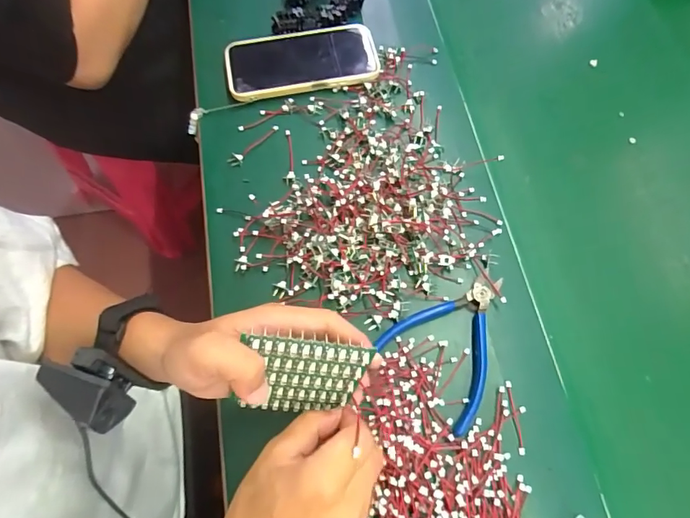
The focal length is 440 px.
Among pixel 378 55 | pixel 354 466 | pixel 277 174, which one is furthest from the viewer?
pixel 378 55

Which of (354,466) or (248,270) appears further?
(248,270)

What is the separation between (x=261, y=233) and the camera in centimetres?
43.2

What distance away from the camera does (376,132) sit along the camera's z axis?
0.468 m

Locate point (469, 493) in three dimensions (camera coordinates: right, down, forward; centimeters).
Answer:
(9.8, 18.4, 34.6)

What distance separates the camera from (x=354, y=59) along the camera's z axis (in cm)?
49.6

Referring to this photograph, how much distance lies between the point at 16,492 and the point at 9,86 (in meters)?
0.564

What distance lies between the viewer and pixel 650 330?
1.434 feet

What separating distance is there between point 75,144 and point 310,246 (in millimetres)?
556

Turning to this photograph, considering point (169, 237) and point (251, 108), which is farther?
point (169, 237)

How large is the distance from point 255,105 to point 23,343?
31.6 centimetres

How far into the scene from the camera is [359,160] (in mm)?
455

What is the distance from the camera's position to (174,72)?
634 mm

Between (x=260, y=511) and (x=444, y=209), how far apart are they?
305 millimetres

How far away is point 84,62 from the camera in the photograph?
0.469 m

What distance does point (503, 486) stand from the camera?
0.350 m

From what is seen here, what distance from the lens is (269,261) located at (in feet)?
1.365

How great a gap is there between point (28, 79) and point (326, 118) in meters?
0.417

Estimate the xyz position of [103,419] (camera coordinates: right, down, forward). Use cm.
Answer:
(-15.3, 10.2, 28.0)

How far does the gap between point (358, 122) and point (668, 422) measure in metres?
0.431

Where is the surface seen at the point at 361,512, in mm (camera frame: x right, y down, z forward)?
(9, 142, 247)

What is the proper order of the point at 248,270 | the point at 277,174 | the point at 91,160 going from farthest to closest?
the point at 91,160
the point at 277,174
the point at 248,270
